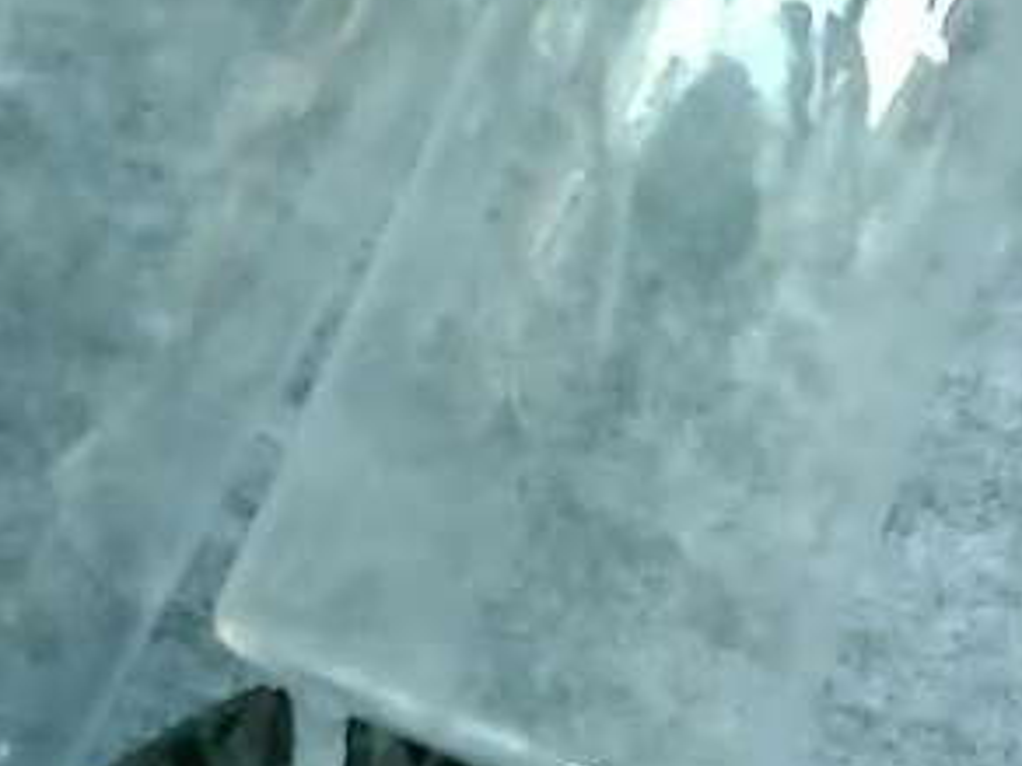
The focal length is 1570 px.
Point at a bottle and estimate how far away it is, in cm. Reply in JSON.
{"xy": [572, 519], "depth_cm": 13.5}
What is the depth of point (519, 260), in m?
0.136
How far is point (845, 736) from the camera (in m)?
0.139
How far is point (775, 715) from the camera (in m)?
0.138
